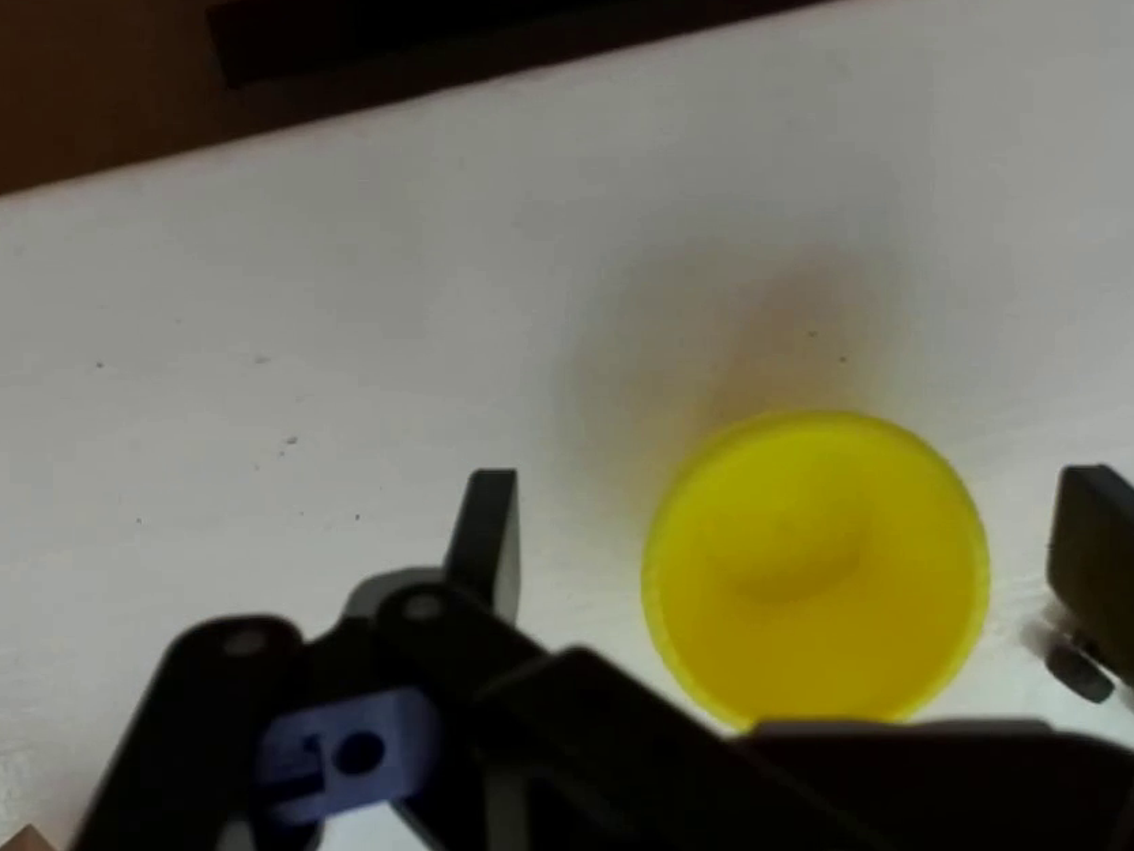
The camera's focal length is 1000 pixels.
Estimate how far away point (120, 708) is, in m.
0.208
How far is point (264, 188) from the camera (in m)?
0.189
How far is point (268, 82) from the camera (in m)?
1.052
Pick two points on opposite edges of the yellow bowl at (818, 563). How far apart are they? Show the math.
Actual span ≈ 5.8 cm
Opposite edges: (643, 575), (987, 560)
Apparent span = √((987 − 643)² + (575 − 560)²) = 344 px
